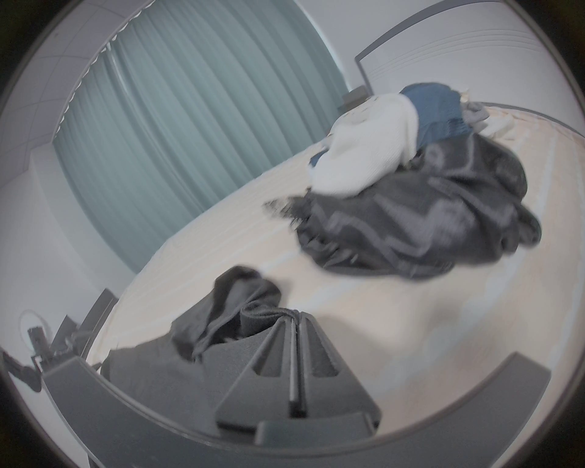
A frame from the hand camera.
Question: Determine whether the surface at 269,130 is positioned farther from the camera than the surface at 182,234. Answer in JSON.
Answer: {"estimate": true}

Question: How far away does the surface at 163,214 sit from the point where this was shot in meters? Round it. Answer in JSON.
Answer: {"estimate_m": 1.4}

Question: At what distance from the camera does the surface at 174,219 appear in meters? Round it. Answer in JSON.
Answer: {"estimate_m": 1.4}

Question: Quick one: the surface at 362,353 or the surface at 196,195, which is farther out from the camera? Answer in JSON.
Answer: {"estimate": "surface at 196,195"}

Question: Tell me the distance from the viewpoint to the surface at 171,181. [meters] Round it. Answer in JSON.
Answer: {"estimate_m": 1.2}

